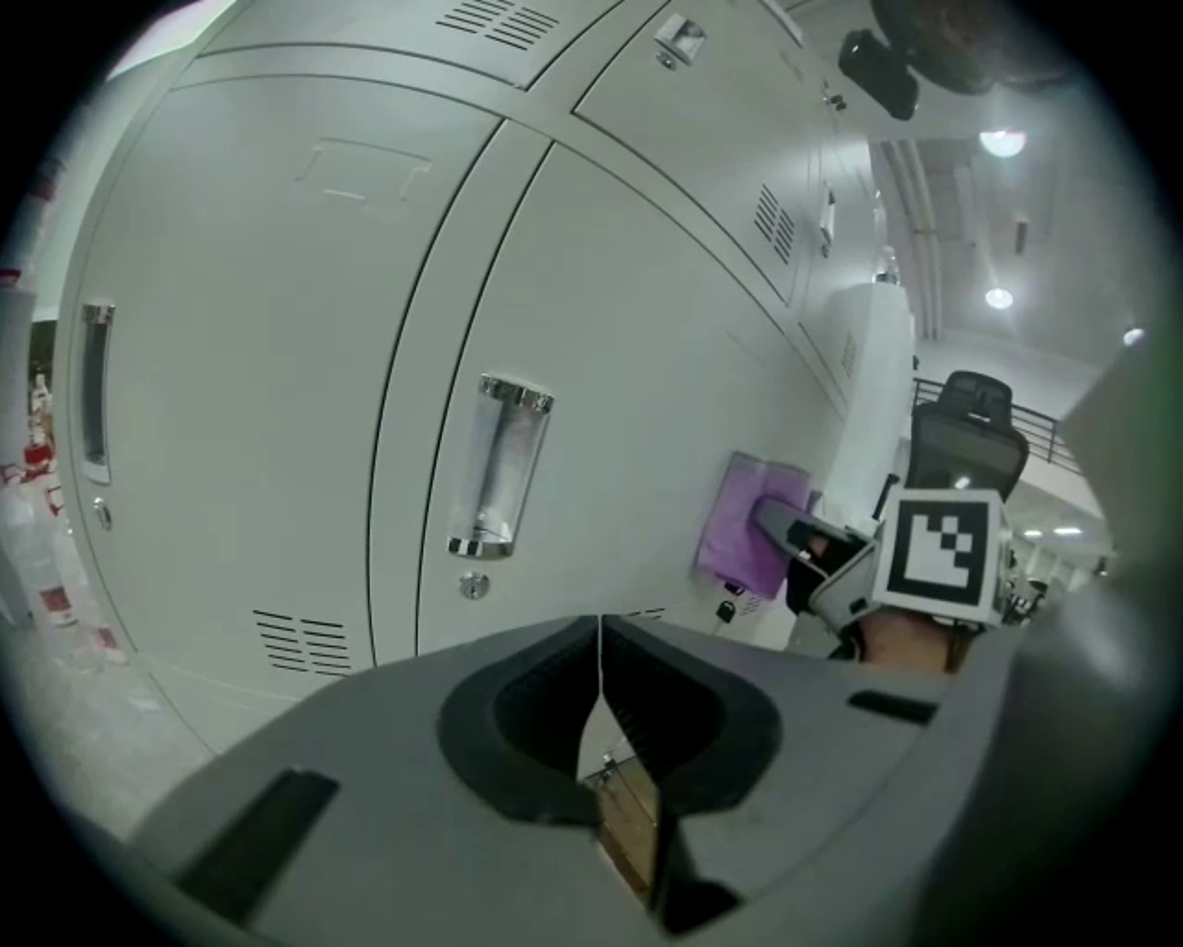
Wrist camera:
camera-nearest of the purple cloth and the handle seen at (511, 418): the handle
width of the handle seen at (511, 418) in scene: 3.7 centimeters
